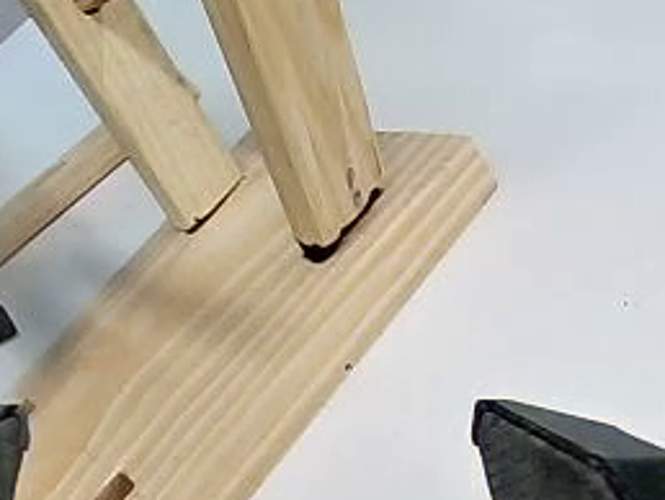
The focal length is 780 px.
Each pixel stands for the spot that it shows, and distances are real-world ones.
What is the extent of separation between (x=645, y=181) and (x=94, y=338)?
220 mm

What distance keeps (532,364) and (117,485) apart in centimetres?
14.1

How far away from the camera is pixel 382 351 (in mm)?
278

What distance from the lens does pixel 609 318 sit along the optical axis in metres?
0.244

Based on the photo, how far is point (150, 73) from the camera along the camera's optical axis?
340mm

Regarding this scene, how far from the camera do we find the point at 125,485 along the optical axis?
251mm

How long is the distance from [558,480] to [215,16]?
199 millimetres

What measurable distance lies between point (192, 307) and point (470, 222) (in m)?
0.112

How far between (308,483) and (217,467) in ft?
0.099

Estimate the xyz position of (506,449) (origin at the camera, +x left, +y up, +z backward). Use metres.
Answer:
(-0.021, -0.025, -0.097)

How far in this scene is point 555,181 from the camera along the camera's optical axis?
304mm

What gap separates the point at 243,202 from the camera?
35.5 cm

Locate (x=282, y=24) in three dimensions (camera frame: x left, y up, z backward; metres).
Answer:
(0.016, 0.066, -0.251)

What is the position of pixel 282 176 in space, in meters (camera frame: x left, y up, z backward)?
(0.018, 0.024, -0.274)

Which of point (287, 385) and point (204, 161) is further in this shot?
point (204, 161)

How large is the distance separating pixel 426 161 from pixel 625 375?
0.115 m

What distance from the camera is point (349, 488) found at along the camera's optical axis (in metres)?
0.237

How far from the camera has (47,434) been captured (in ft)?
0.963

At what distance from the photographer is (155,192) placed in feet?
1.151
